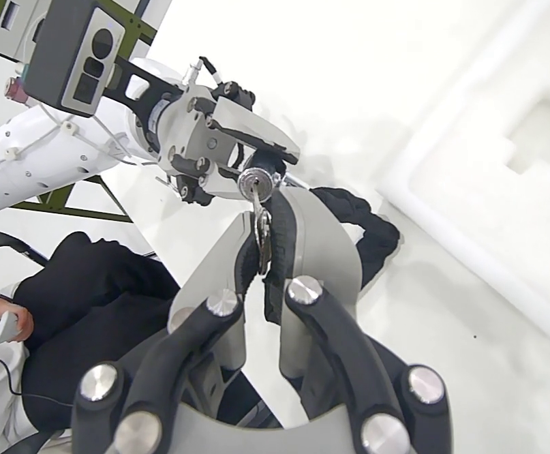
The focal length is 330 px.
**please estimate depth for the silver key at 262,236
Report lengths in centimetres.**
~11.8cm

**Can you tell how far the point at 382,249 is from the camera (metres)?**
~0.273m

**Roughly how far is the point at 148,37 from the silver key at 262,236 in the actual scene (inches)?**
~42.0in

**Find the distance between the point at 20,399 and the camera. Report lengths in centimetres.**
~69.1cm

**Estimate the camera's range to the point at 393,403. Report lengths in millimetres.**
~64mm

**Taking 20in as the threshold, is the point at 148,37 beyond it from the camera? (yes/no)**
yes

